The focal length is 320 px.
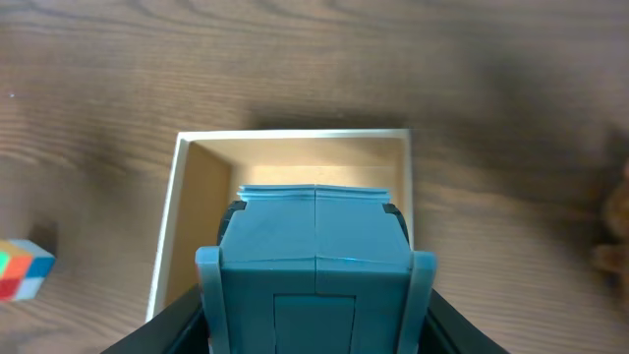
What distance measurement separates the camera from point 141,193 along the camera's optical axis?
1.220 ft

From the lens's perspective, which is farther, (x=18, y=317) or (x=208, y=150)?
(x=18, y=317)

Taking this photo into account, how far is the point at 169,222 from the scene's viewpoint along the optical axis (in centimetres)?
24.5

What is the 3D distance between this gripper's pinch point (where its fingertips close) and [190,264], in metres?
0.208

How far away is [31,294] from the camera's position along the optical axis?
0.365 m

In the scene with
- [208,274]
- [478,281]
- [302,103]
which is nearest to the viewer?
[208,274]

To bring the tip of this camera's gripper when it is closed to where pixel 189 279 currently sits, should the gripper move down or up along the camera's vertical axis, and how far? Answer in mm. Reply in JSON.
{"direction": "down", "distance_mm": 53}

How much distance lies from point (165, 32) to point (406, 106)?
32.7 centimetres

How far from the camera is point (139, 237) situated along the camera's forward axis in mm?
360

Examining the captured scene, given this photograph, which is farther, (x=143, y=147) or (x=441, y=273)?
(x=143, y=147)

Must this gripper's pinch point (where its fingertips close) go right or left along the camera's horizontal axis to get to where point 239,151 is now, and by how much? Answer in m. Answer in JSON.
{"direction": "left", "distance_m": 0.067}

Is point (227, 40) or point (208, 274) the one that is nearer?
point (208, 274)

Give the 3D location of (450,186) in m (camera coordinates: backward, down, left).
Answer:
(-0.310, 0.010, -0.136)

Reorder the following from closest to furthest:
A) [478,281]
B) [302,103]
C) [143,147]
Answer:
[478,281], [302,103], [143,147]

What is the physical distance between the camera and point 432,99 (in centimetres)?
33.3

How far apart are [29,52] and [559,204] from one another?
69.0 cm

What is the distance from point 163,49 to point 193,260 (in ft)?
0.953

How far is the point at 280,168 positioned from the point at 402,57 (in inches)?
7.12

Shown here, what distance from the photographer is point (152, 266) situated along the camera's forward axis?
0.348m

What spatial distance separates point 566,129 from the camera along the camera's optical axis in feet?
0.991

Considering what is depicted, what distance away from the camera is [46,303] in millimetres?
362

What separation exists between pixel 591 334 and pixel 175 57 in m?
0.518

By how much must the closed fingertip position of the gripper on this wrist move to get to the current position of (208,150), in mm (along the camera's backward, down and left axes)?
(-201, -58, 95)

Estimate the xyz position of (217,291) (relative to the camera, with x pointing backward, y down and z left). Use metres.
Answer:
(-0.066, 0.024, 0.019)

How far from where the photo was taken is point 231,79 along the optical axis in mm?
384

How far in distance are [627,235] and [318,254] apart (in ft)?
1.064

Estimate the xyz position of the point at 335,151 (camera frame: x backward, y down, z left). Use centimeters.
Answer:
(-28.1, -2.1, -2.1)
